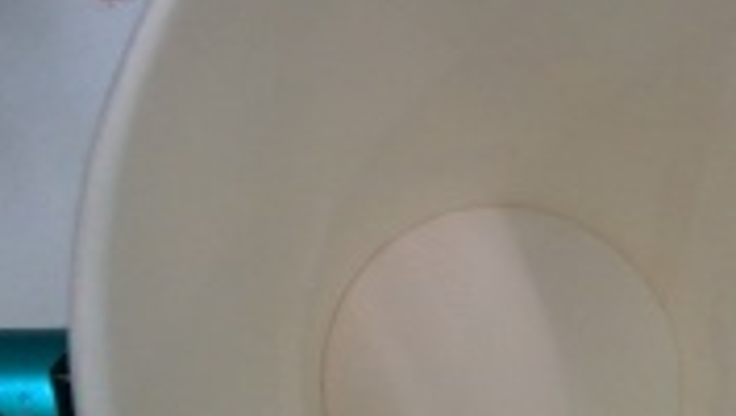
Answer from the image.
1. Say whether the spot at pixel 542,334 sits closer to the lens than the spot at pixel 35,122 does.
Yes.
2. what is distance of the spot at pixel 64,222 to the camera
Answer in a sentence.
The camera's distance to the spot at pixel 64,222 comes out to 24.0 cm.
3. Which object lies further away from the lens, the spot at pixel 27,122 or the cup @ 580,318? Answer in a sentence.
Between the spot at pixel 27,122 and the cup @ 580,318, the one lying at greater depth is the spot at pixel 27,122.
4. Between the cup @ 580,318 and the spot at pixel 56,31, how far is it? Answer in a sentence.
The distance of the spot at pixel 56,31 from the cup @ 580,318 is about 20.1 cm.
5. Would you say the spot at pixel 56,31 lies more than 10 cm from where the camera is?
Yes.
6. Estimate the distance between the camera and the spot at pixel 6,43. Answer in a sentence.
Judging by eye, the spot at pixel 6,43 is 27.2 cm from the camera.
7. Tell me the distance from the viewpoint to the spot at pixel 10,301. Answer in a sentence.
The spot at pixel 10,301 lies at roughly 22.9 cm from the camera.
